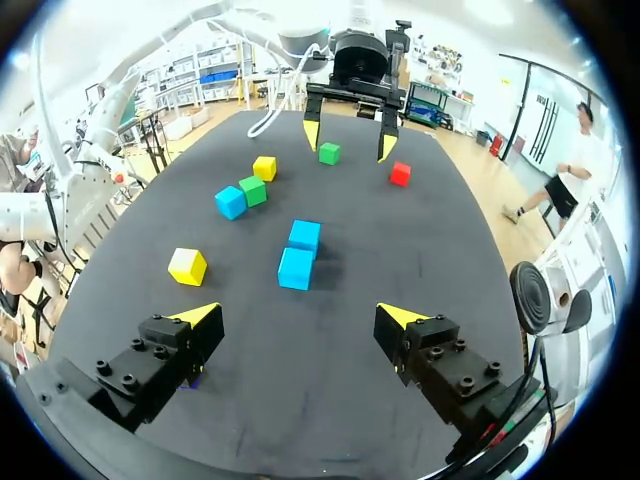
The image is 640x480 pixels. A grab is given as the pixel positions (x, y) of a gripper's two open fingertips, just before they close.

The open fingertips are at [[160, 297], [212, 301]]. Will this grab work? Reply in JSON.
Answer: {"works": false, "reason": "misses"}

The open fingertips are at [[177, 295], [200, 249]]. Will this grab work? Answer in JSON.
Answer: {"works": true}

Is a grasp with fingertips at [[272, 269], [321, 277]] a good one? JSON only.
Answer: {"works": true}

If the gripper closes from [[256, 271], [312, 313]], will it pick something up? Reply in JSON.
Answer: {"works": false, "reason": "slips"}

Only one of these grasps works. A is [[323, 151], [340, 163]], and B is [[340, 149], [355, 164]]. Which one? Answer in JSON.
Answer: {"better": "A", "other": "misses"}

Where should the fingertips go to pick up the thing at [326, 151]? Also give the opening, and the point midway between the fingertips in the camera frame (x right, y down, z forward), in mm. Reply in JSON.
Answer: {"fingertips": [[317, 153], [342, 161]], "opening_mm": 52, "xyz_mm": [45, -143, 383]}

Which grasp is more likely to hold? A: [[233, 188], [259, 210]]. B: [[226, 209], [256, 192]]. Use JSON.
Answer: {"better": "A", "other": "too_narrow"}

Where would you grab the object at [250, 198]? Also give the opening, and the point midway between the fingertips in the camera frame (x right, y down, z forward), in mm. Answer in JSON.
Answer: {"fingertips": [[214, 212], [268, 190]], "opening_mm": 87, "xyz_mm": [-92, -45, 292]}

